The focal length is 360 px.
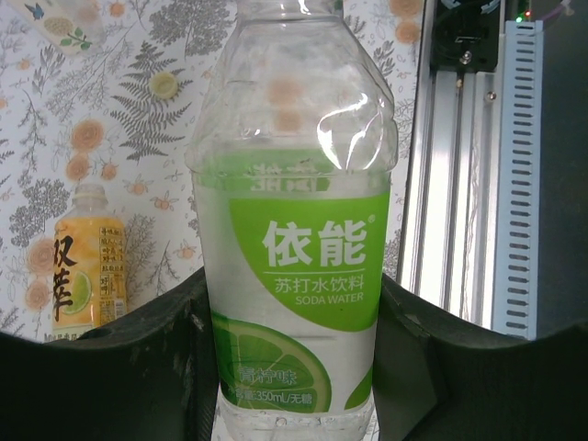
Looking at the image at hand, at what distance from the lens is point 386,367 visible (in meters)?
0.102

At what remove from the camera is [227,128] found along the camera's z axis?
85mm

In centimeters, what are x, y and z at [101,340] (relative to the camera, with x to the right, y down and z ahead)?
(-3.6, 2.3, 6.8)

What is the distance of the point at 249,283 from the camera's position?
0.094m

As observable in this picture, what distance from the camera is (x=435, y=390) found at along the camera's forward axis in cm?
6.9

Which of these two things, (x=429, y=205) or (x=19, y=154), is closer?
(x=429, y=205)

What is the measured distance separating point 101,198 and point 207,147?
33.2 cm

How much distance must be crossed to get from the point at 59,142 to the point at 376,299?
45.5 cm

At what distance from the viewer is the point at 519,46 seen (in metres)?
0.400

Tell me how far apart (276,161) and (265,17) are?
0.035 metres

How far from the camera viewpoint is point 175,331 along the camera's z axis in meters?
0.081

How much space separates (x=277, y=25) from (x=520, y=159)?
0.377 m

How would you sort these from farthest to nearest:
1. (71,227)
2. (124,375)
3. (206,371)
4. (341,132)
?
(71,227)
(206,371)
(341,132)
(124,375)

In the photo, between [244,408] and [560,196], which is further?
[560,196]

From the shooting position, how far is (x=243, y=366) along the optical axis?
0.106 m

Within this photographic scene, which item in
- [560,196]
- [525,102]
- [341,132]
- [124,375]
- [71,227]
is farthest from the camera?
[525,102]

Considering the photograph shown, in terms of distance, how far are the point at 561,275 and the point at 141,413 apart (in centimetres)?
40.4

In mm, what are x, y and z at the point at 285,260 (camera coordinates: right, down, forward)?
(-1, 10, 90)

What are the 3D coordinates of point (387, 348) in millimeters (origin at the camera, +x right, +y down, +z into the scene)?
(27, 35, 100)

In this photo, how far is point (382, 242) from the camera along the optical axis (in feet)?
0.317

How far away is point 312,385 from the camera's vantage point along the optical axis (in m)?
0.106

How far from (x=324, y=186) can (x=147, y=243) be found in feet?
1.136

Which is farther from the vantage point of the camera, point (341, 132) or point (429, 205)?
point (429, 205)
